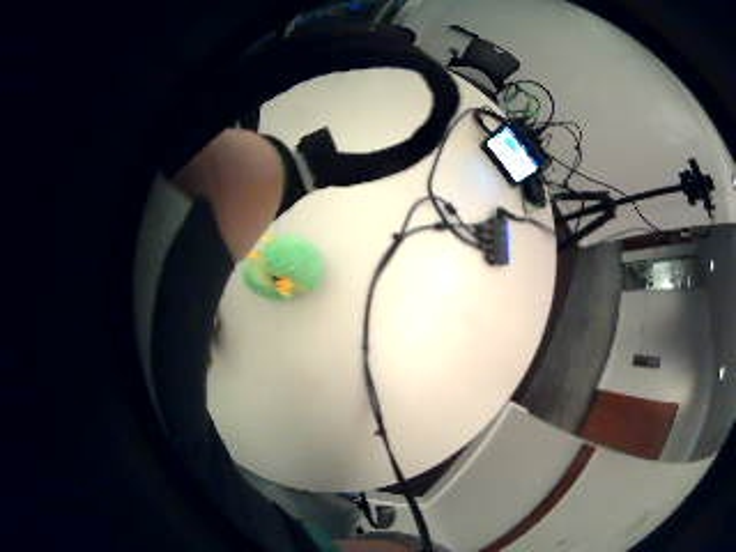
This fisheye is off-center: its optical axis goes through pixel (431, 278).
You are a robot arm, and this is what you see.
Looking at this photo, is the surface at [362, 304] farther from the camera than the surface at [438, 162]? Yes or no? Answer: no
Order the surface at [394, 433] and the surface at [497, 353] by distance to the camera: which is closest? Answer: the surface at [394, 433]
At what distance from the camera does the surface at [343, 316] appear? Answer in millimetres. Answer: about 219 millimetres
what is distance of the surface at [394, 389] to the camera
Answer in millimetres. Answer: about 236 millimetres
I want to know how far the surface at [472, 336] is from the camera. Answer in millimetres. Answer: about 290 millimetres
Judging from the image, how far is the surface at [394, 433] from the surface at [394, 389]? Answer in millimetres. Answer: about 83 millimetres
